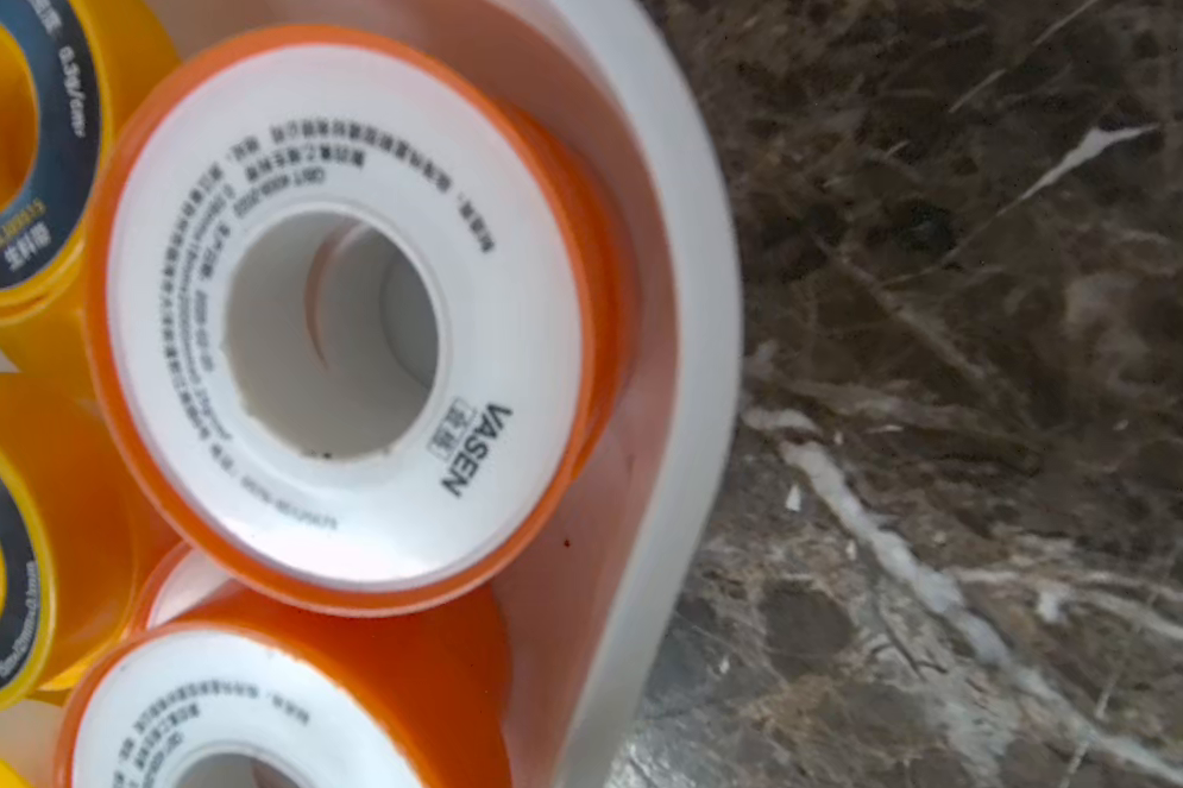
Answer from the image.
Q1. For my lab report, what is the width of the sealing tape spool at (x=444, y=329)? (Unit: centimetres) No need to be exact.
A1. 7 cm

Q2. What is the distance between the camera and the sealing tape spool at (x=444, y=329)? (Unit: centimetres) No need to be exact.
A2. 10 cm

